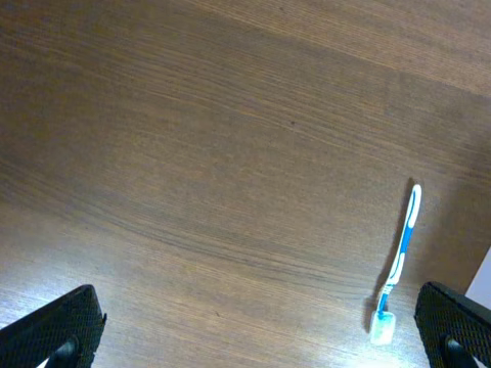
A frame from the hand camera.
> how far left or right do the fingers have to go to be in line with the blue-and-white toothbrush
A: 14.1 centimetres left B: 14.1 centimetres right
B
> How much more forward travel do the fingers need to be level with the blue-and-white toothbrush?
A: 20.7 centimetres B: 10.9 centimetres
A
